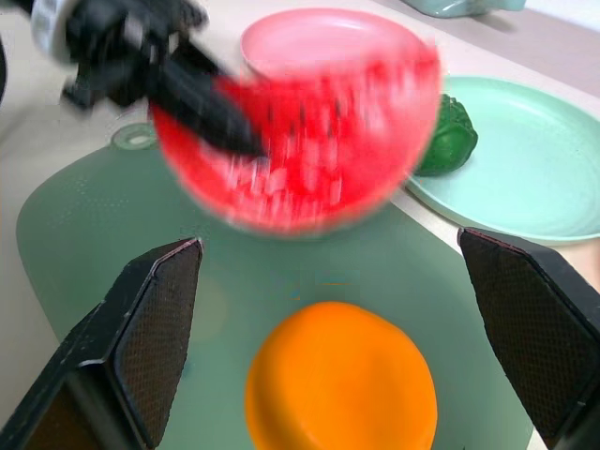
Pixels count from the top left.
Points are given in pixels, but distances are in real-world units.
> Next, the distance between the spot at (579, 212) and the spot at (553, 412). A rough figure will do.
246 millimetres
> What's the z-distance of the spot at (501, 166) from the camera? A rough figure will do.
290 millimetres
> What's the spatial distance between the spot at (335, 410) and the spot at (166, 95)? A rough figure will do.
151 millimetres
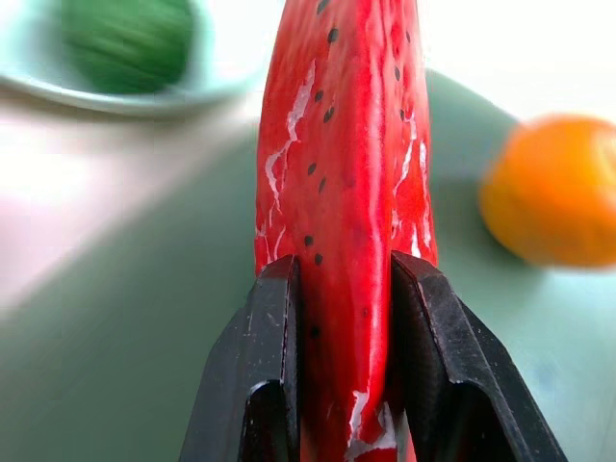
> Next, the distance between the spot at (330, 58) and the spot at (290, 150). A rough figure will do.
24 millimetres
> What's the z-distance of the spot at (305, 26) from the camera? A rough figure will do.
94 millimetres
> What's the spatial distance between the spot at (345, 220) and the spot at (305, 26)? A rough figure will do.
54 millimetres
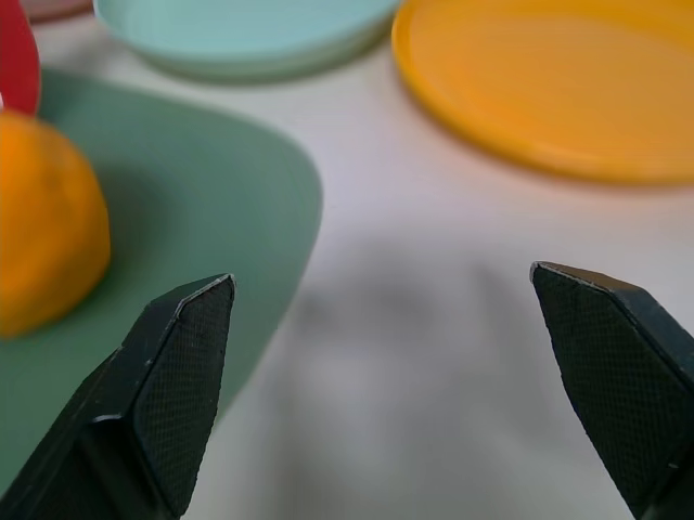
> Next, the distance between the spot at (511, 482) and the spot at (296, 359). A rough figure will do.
70 millimetres
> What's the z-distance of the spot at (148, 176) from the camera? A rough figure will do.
190 millimetres
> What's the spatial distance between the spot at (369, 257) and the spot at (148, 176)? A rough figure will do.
107 millimetres
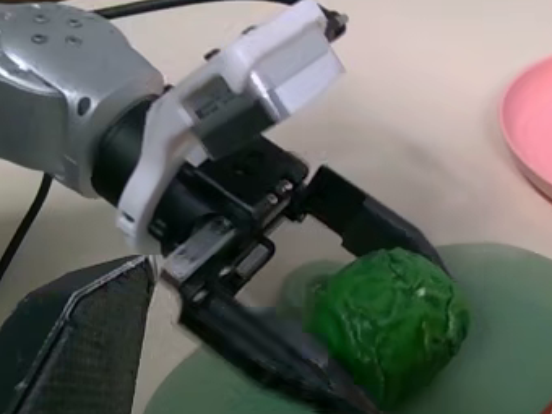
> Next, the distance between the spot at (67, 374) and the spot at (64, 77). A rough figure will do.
187 millimetres
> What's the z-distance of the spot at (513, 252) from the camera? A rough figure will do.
295 millimetres
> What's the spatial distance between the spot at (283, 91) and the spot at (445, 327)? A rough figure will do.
98 millimetres
